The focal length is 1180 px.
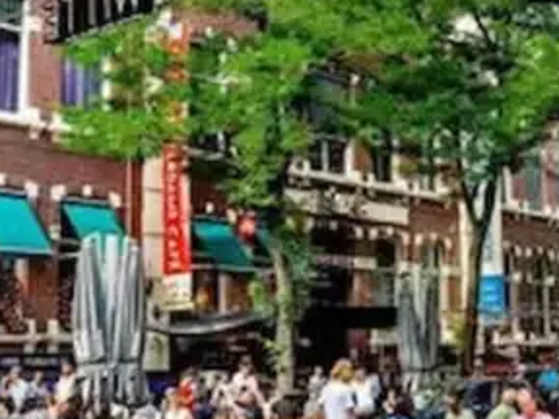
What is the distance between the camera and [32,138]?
936 inches

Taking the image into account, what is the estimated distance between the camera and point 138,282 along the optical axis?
59.7ft

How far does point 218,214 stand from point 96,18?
988 centimetres

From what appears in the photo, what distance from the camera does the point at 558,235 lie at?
1554 inches

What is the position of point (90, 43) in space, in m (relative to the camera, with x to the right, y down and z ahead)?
(-3.44, -3.04, 21.81)

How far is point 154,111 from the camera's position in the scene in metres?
22.1

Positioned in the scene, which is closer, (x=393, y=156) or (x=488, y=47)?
(x=488, y=47)

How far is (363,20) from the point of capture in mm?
21357

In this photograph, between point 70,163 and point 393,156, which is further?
point 393,156

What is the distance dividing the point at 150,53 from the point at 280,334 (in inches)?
237

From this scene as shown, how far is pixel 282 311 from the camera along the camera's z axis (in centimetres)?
2333

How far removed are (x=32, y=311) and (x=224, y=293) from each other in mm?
4944

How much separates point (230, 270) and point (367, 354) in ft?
18.0

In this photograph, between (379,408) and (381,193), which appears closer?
(379,408)

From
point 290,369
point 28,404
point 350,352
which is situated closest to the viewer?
point 28,404

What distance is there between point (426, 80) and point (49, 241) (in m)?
8.06

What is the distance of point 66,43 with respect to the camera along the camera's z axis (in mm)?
20795

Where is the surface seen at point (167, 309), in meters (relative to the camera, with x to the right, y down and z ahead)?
(-2.30, 2.07, 24.76)

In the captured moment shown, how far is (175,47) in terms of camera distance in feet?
73.9

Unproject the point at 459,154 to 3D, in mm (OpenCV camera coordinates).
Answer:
(3701, -1141, 24065)

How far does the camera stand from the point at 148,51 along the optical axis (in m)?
22.1

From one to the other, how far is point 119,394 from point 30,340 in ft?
18.4

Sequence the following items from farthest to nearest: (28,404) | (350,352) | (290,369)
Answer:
(350,352) → (290,369) → (28,404)
